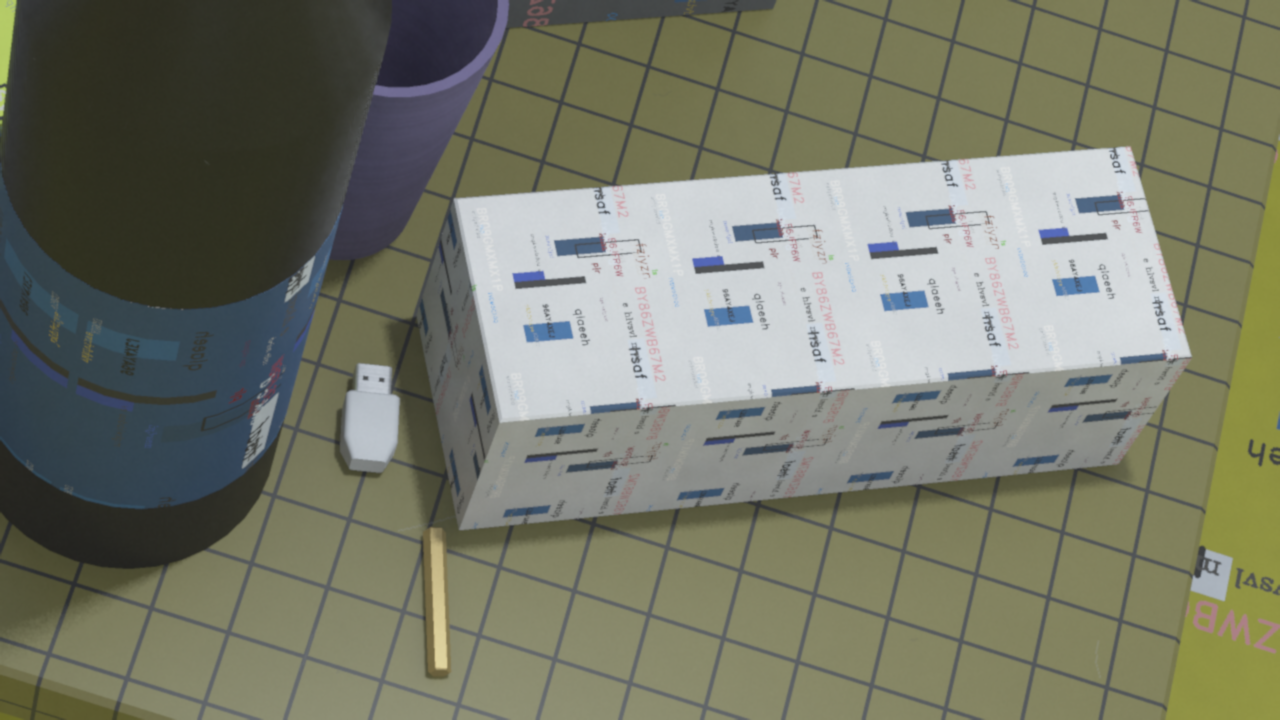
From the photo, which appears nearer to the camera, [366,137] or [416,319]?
[366,137]

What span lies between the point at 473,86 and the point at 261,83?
196mm

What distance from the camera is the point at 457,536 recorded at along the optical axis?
1.139 meters

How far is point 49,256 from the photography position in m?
0.978

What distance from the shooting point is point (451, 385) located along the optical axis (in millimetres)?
1132

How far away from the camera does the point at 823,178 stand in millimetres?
1136

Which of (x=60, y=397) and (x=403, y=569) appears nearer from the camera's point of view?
(x=60, y=397)

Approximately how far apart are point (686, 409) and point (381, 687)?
0.385ft

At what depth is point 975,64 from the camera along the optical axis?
1.253 metres

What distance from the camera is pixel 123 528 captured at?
1090 mm

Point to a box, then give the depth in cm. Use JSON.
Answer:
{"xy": [795, 334], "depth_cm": 111.0}

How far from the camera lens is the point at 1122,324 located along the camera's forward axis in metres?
1.133

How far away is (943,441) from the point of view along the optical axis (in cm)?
115.2

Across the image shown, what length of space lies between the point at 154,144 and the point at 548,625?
0.268 meters

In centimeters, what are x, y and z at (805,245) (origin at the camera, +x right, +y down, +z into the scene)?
(4.7, -3.3, 112.4)

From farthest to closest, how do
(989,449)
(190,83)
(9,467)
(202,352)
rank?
(989,449), (9,467), (202,352), (190,83)

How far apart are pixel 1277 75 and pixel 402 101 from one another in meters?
0.336

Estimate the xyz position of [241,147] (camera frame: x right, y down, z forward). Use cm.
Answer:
(-9.2, -4.9, 91.4)
